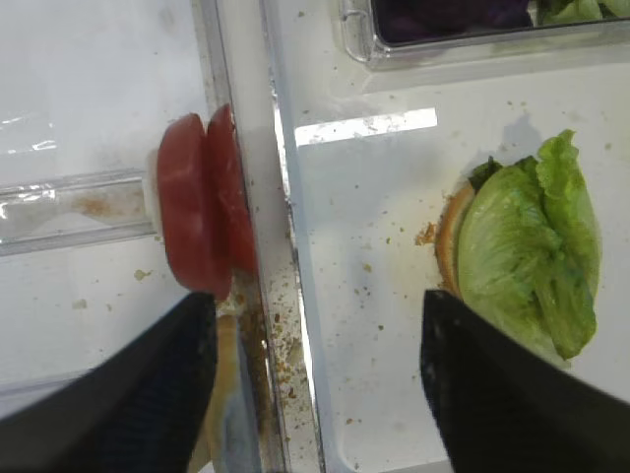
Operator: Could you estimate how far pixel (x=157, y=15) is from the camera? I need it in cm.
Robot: 26.0 centimeters.
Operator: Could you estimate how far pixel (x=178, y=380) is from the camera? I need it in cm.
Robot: 9.3 centimeters.
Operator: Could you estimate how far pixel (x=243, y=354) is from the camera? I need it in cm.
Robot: 20.5 centimeters.
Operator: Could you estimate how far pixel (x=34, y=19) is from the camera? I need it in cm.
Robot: 25.5 centimeters.
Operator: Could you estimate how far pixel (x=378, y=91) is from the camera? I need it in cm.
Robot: 26.9 centimeters.
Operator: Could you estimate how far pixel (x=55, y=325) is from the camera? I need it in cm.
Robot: 25.4 centimeters.
